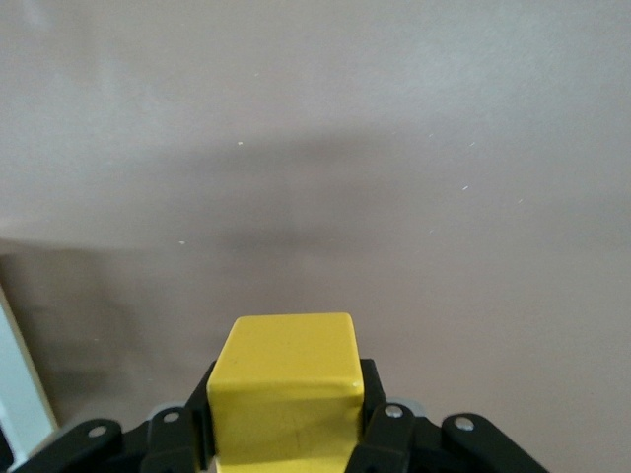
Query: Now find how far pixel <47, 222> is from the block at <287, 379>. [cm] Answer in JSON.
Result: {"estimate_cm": 54.6}
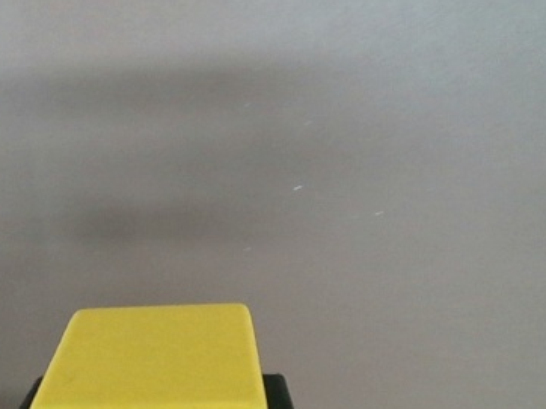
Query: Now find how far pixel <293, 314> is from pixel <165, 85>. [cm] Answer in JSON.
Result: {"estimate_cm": 19.4}
